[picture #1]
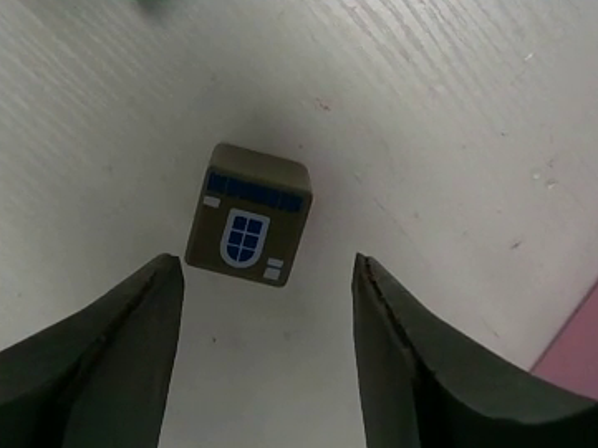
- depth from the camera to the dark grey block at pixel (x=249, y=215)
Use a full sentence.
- In camera coordinates, the dark grey block at pixel (x=249, y=215) has a depth of 174 millimetres.
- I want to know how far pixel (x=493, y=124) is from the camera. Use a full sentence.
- Relative to the camera, pixel (x=493, y=124) sits at a depth of 197 millimetres.
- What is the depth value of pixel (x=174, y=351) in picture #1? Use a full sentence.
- In camera coordinates, pixel (x=174, y=351) in picture #1 has a depth of 142 millimetres.
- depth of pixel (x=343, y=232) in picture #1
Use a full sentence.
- From the look of it, pixel (x=343, y=232) in picture #1 is 208 millimetres from the camera.
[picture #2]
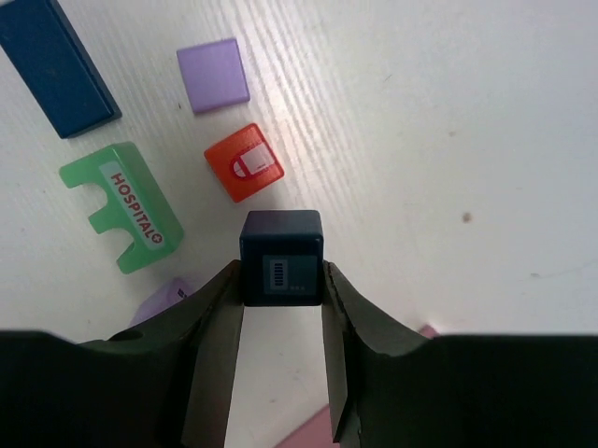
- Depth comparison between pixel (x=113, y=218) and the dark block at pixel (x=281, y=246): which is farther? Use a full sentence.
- Comparing pixel (x=113, y=218) with the dark block at pixel (x=281, y=246), the object at greater depth is pixel (x=113, y=218).
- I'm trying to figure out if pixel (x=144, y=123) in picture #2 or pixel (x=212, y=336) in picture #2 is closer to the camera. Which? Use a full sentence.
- Of pixel (x=144, y=123) in picture #2 and pixel (x=212, y=336) in picture #2, the camera is closer to pixel (x=212, y=336) in picture #2.
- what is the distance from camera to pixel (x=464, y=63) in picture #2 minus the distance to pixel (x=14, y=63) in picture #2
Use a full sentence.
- Pixel (x=464, y=63) in picture #2 is more remote from the camera than pixel (x=14, y=63) in picture #2 by 44 millimetres.
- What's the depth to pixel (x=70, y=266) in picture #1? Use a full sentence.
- The estimated depth of pixel (x=70, y=266) in picture #1 from the camera is 210 millimetres.
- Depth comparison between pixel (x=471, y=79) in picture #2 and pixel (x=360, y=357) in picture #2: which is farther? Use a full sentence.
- Depth comparison of pixel (x=471, y=79) in picture #2 and pixel (x=360, y=357) in picture #2: the farther is pixel (x=471, y=79) in picture #2.
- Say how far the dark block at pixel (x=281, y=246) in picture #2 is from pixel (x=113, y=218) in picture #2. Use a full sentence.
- The Euclidean distance from the dark block at pixel (x=281, y=246) in picture #2 to pixel (x=113, y=218) in picture #2 measures 98 millimetres.
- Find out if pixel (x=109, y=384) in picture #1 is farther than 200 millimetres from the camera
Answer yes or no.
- no
